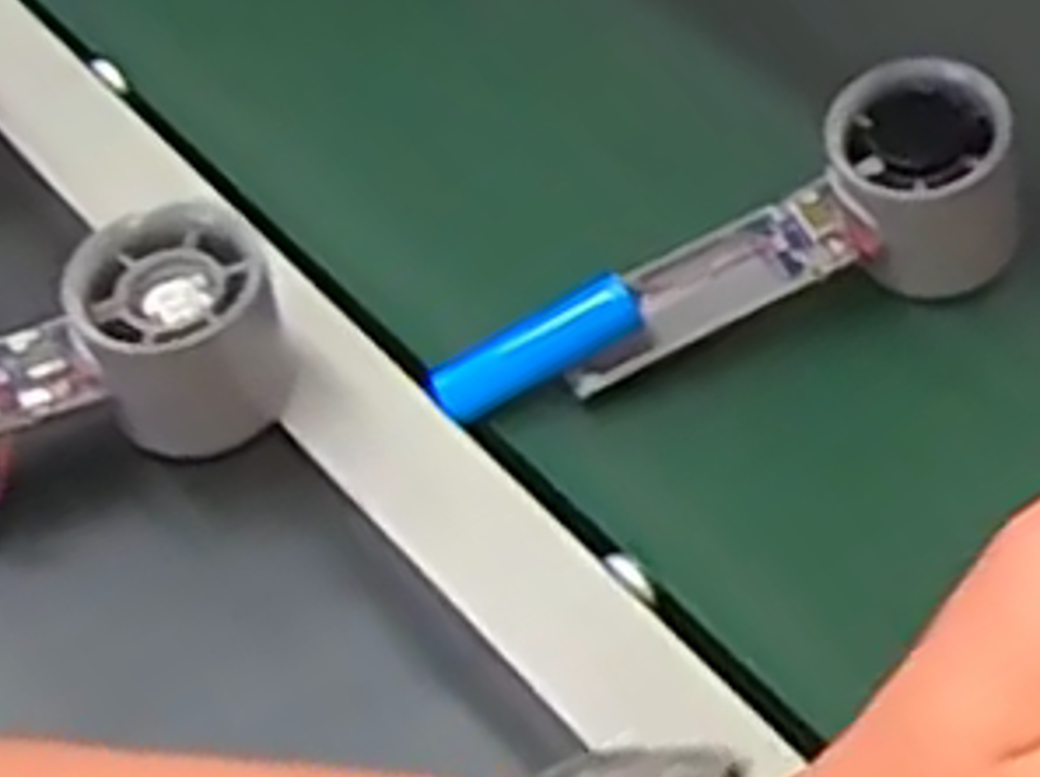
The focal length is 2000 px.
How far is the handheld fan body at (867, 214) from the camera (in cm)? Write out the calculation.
Edges: (428, 377), (1020, 217)
Physical span ≈ 19.3 cm
Span in the image = √((1020 − 428)² + (377 − 217)²) = 613 px
Depth = focal length × physical span ÷ span in the image = 2000 × 19.3 ÷ 613 = 63.0 cm
